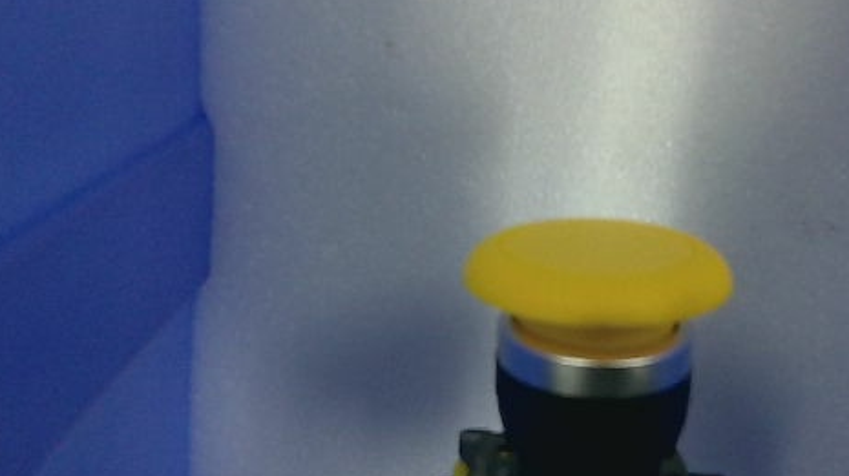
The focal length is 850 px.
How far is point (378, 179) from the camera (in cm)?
18.1
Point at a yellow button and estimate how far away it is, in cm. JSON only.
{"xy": [608, 276], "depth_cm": 13.9}
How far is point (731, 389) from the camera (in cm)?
19.7
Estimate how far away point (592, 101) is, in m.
0.177
